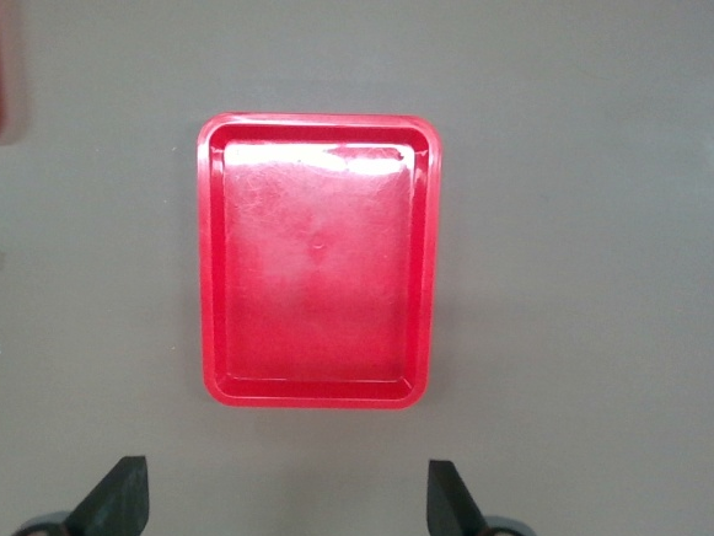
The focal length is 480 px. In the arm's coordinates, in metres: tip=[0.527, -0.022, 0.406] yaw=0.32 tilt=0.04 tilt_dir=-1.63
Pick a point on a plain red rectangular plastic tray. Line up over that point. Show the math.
Plain red rectangular plastic tray: pixel (318, 203)
Spot straight below the gripper: (316, 295)
Error right in the image ~ 0.005 m
Error up in the image ~ 0.107 m
Image right, in the arm's axes = (cos(yaw), sin(yaw)) = (cos(0.32), sin(0.32)) = (0.949, 0.315)
Image up, in the arm's axes = (-sin(yaw), cos(yaw)) = (-0.315, 0.949)
Move = error right * image right + error up * image up = 0.005 * (0.949, 0.315) + 0.107 * (-0.315, 0.949) = (-0.029, 0.103) m
Target = tip + move = (0.527, -0.022) + (-0.029, 0.103) = (0.498, 0.081) m
Length of the move = sqrt((-0.029)**2 + 0.103**2) = 0.107 m
Lined up before moving (within 0.02 m)? 0.107 >= 0.02, so no
